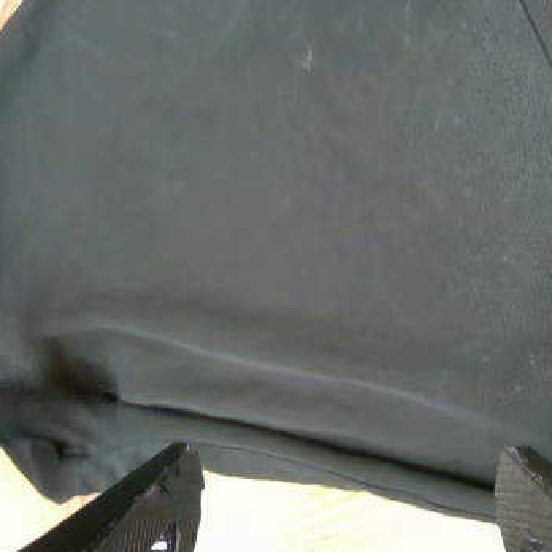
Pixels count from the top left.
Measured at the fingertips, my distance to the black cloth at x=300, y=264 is 20.3 cm.
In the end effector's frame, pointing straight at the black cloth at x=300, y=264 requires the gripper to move down.
